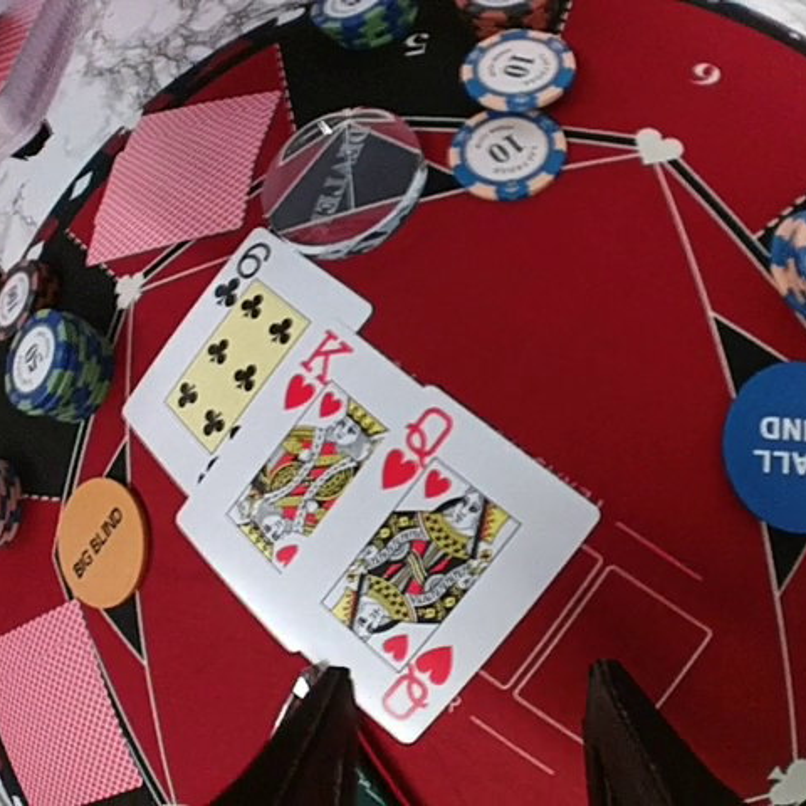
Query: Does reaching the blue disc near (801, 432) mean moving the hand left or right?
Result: right
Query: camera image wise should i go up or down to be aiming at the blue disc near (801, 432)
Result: up
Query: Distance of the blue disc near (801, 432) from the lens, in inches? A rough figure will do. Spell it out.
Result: six inches
